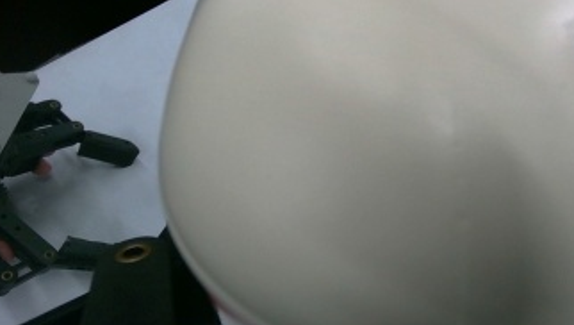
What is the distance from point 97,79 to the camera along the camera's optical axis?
0.398m

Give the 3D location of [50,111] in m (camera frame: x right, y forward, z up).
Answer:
(-0.172, 0.297, 0.037)

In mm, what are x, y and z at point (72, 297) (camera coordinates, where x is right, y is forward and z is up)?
(-146, 279, -92)

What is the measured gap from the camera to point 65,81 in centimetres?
40.2

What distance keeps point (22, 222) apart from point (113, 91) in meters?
0.174

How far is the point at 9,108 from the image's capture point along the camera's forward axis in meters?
0.224

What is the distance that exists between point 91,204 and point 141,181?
41 millimetres

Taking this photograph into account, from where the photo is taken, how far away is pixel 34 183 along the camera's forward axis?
336mm

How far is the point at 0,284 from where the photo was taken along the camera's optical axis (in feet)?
0.755

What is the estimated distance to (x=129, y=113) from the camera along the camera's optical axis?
0.368 m

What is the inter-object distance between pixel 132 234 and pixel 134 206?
0.079ft

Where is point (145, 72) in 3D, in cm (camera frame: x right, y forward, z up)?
(-14.0, 39.6, 9.0)

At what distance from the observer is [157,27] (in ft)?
1.422

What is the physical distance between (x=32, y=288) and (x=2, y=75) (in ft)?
0.488

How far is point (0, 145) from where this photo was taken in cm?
21.7

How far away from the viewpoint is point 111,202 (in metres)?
0.317

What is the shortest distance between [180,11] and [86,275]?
29.6cm

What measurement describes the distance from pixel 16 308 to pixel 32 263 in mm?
63
